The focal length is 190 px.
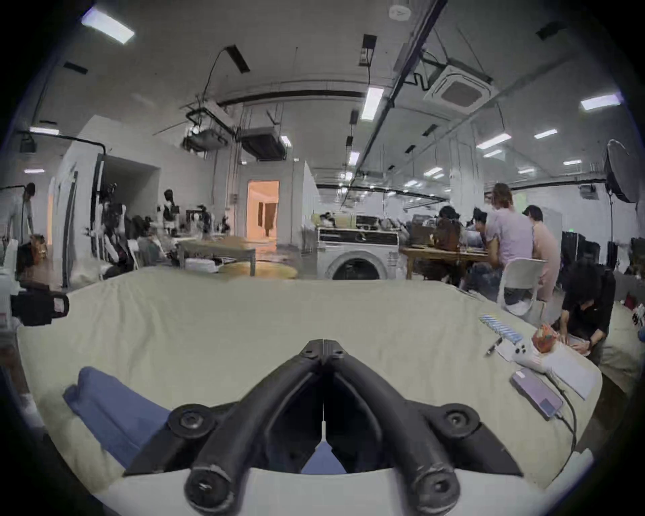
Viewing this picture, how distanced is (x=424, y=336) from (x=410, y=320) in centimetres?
10.2

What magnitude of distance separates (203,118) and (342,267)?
5781 mm

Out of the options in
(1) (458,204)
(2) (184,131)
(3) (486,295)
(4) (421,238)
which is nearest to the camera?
(3) (486,295)

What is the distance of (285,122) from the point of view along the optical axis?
6.088m

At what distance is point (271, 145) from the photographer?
470.2 centimetres

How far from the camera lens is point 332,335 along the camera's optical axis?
475 millimetres

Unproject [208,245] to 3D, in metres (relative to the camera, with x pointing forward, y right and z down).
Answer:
(1.041, -0.702, -0.077)

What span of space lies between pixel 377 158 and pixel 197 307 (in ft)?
28.917

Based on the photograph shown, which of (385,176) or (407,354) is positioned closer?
(407,354)

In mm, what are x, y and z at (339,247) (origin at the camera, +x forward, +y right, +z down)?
(1321, 121, -75)

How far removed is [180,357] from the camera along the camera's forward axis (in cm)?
30.0

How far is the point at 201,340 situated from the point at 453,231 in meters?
1.618

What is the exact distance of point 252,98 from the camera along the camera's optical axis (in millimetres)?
2937

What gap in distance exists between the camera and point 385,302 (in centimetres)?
72.9

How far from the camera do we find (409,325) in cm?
52.5

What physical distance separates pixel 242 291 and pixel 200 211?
8.622 ft

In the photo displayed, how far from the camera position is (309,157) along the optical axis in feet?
24.937

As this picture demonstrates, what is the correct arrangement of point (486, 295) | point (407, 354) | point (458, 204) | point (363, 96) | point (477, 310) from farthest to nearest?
point (458, 204) → point (363, 96) → point (486, 295) → point (477, 310) → point (407, 354)

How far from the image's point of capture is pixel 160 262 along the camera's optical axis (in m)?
1.636

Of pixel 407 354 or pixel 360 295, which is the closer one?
pixel 407 354

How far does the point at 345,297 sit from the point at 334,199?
24.442 feet

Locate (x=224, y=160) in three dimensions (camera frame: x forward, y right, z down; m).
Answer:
(5.117, -3.156, -3.160)

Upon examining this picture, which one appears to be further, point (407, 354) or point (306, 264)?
point (306, 264)
